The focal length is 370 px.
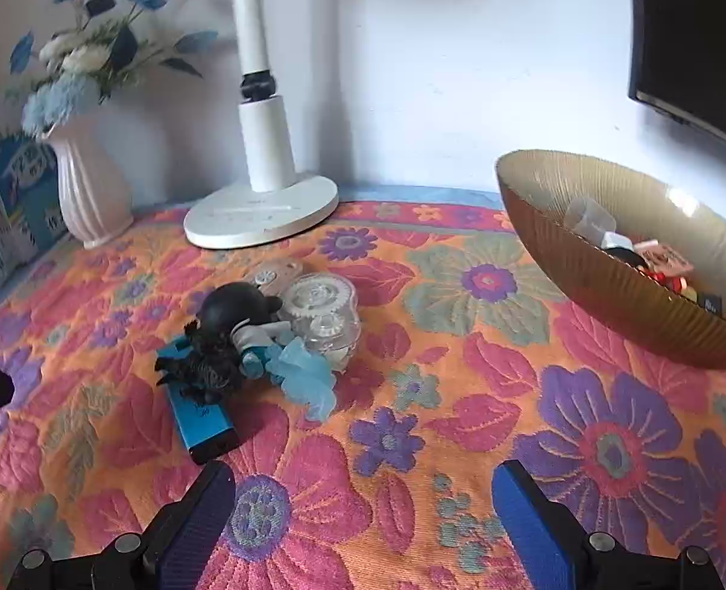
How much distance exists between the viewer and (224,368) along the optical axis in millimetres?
155

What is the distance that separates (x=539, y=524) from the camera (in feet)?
0.226

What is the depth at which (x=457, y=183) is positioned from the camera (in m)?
0.433

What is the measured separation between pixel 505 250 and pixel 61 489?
1.123ft

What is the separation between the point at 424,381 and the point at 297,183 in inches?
11.14

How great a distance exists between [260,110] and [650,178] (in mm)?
389

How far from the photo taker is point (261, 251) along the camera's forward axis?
0.300 metres

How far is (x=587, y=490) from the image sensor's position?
0.121 meters

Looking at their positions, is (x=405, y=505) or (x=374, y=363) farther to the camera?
(x=374, y=363)

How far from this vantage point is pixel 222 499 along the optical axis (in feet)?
0.295

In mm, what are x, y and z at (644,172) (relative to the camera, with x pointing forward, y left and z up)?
(357, -353, 178)

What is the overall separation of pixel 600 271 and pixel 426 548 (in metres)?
0.144

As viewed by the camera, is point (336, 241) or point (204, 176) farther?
point (204, 176)

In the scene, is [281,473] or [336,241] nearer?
[281,473]

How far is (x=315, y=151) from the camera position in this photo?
437mm

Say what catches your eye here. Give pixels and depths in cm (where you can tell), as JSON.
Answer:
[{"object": "ribbed gold bowl", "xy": [598, 288], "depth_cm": 16.0}, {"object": "clear gear case", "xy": [324, 315]}, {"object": "blue flat box", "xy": [200, 420], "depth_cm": 14.9}]

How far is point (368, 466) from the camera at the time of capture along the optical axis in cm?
14.2

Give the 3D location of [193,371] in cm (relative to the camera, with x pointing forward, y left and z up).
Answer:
(15.7, 7.9, -3.3)
